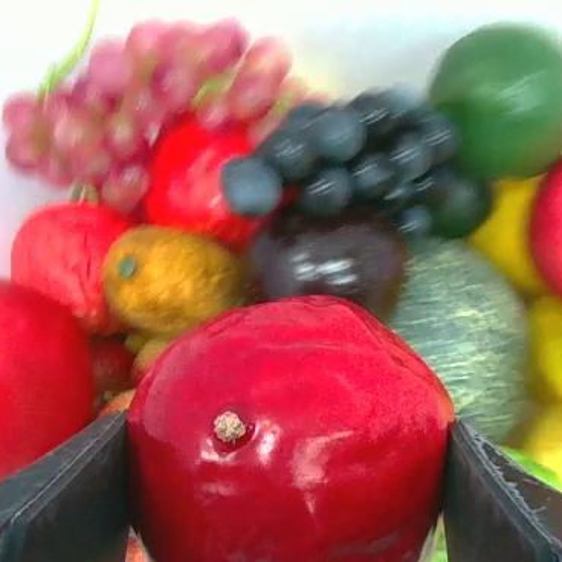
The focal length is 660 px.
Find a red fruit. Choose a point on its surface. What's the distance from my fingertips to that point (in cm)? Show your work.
Where the fingertips would meet: at (291, 431), depth ≈ 14.8 cm
Red fruit: at (290, 413), depth ≈ 11.7 cm
Ahead = object depth - fingertip depth = 11.7 - 14.8 = -3.1 cm
Right of the fingertips ≈ 0.2 cm
Down from the fingertips ≈ -0.8 cm
Distance = √(ahead² + right² + down²) = √((-3.1)² + 0.2² + (-0.8)²) = 3.2 cm
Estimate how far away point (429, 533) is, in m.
0.132
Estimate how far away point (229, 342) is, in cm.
12.7
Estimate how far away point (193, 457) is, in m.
0.117
